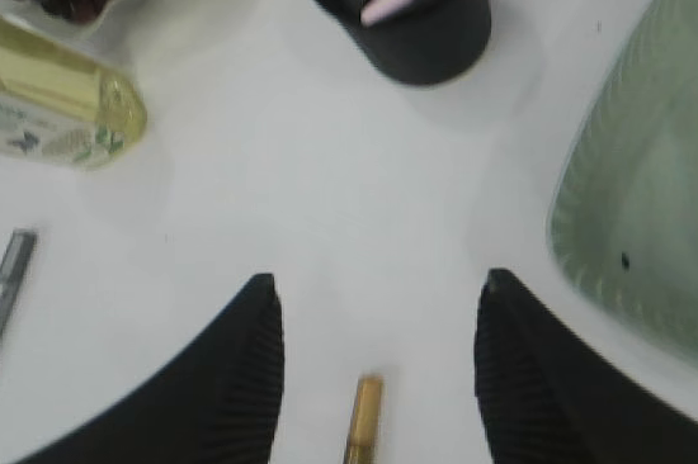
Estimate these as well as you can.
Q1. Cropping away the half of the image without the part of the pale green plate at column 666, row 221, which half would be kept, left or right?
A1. right

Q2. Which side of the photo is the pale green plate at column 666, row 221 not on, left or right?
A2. left

